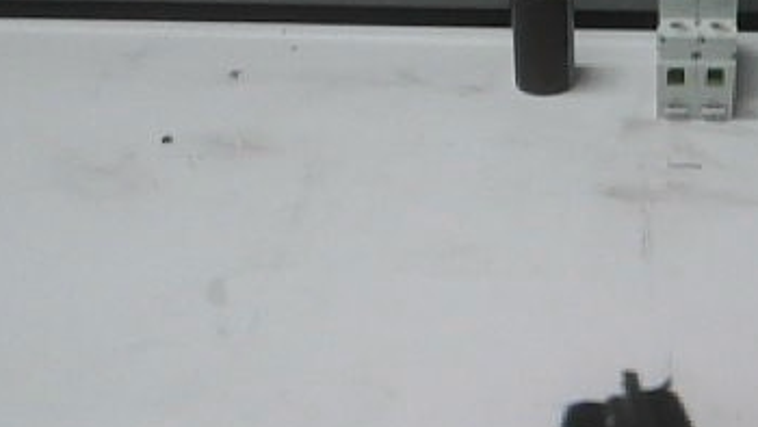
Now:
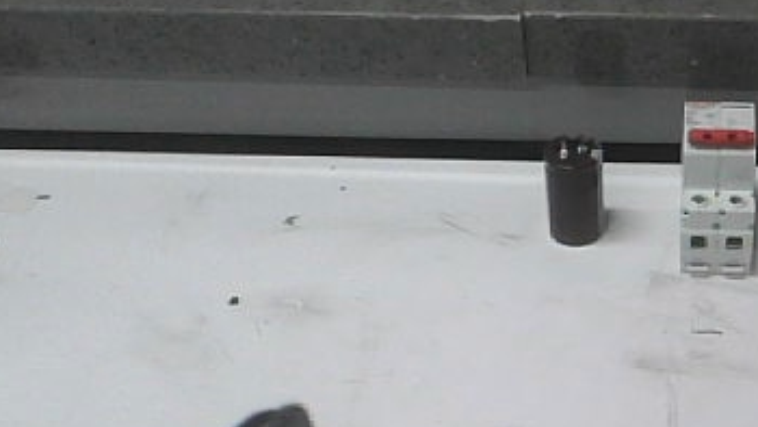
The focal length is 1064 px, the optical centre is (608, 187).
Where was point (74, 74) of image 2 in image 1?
out of view
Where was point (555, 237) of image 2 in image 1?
[521, 85]
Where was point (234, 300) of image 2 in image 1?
[167, 139]
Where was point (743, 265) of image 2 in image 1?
[725, 107]
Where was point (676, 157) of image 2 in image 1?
[653, 17]
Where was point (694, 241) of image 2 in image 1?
[671, 76]
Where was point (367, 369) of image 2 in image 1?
[310, 197]
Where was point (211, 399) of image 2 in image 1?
[133, 222]
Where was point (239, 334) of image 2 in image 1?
[170, 168]
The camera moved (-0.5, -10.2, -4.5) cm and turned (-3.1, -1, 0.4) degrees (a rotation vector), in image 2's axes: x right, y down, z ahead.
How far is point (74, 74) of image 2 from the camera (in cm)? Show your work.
In image 1: out of view, so can't triangulate
Estimated depth ≈ 60.4 cm
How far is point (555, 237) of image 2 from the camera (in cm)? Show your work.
In image 1: (521, 85)
Lens distortion: small
Without the rotation = (521, 85) rotated by (3.1, 1, -0.4) degrees = (538, 27)
Disparity in y = 27 - 237 = -210 px
Pixels from centre = 27 - 187 = -160 px
Depth = (focal length * move down - pixels from centre * move ahead) / disparity = (1064 * (-10.2) - (-160) * (-4.5)) / (-210) = (-10852.8 - 720) / (-210) = -11572.8 / (-210) = 55.1 cm
